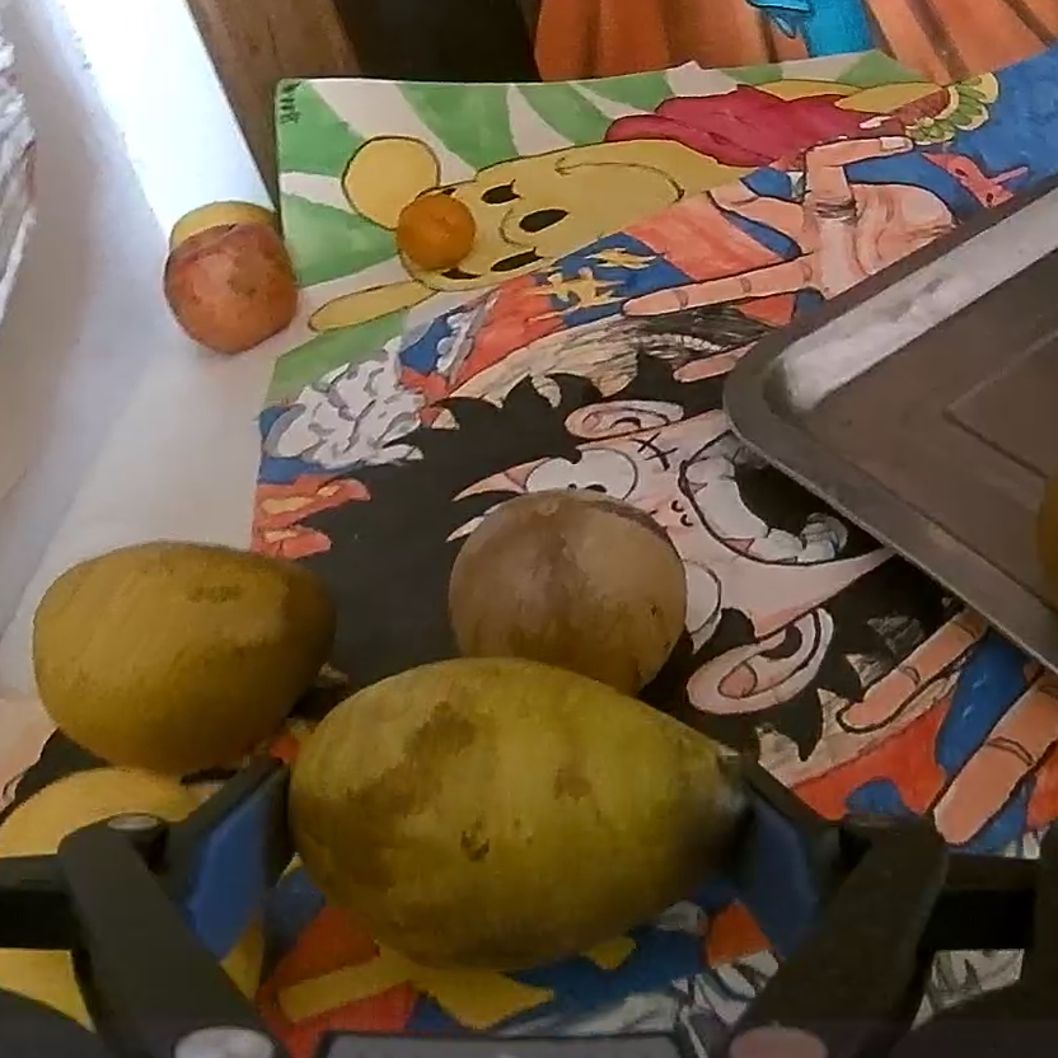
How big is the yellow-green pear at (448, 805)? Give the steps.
True span ≈ 6.4 cm
Opposite edges: (294, 757), (701, 884)
Apparent span = √((701 - 294)² + (884 - 757)²) = 426 px
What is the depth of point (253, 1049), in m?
0.06
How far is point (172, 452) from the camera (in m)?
0.37
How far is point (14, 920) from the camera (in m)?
0.08
